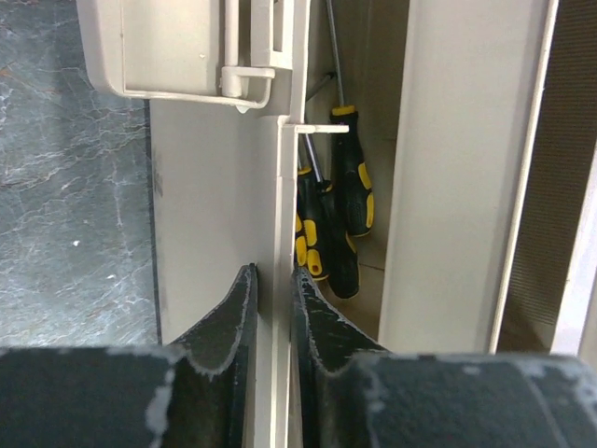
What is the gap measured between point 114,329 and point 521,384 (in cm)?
21.5

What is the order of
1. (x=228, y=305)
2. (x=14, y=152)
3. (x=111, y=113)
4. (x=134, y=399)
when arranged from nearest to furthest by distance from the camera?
(x=134, y=399) → (x=228, y=305) → (x=14, y=152) → (x=111, y=113)

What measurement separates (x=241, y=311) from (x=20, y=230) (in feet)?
0.416

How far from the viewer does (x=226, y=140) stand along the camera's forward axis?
150 mm

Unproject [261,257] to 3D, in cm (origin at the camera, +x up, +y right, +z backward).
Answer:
(-1.1, -1.3, -13.7)

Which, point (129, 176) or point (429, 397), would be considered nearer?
point (429, 397)

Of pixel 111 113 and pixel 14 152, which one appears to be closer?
pixel 14 152

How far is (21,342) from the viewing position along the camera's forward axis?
6.90 inches

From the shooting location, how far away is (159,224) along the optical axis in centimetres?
20.9

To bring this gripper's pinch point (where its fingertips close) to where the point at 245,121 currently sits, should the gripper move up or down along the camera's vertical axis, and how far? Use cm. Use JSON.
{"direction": "up", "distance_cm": 5.4}

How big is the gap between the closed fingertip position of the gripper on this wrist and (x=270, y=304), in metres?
0.020

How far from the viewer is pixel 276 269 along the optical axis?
0.130 metres

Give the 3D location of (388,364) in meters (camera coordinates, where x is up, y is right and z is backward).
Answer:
(-0.012, 0.007, -0.034)

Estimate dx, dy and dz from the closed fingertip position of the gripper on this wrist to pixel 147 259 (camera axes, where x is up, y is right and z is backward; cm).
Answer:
(0.0, -7.4, -6.8)

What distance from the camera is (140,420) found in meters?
0.030

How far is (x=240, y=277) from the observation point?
127 millimetres

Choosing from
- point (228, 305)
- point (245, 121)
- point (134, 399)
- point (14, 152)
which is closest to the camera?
point (134, 399)

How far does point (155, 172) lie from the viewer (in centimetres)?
20.1

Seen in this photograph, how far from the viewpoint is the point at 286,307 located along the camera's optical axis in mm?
129

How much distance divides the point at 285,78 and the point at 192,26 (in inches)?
1.19

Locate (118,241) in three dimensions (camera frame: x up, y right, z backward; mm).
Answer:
(-9, -92, -202)

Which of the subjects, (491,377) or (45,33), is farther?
(45,33)

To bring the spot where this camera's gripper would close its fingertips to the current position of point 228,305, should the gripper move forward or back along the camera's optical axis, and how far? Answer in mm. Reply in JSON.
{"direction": "back", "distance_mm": 47}

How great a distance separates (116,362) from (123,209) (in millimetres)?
184

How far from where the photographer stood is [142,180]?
0.206 m

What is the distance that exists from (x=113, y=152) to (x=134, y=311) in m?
0.086

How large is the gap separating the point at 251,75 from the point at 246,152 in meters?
0.028
